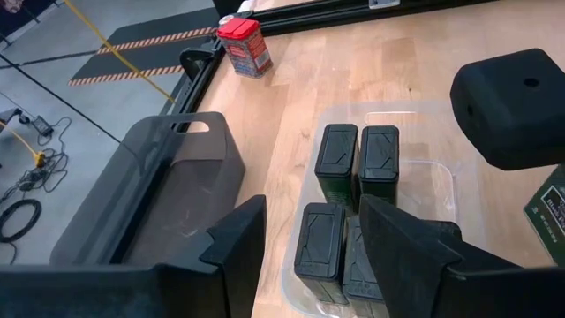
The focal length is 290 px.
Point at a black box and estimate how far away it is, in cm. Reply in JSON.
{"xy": [320, 248], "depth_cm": 20.1}
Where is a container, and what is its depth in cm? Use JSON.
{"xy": [438, 189], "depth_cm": 29.2}
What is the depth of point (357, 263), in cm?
18.8
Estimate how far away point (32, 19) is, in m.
4.318
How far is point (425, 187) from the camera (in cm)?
29.7
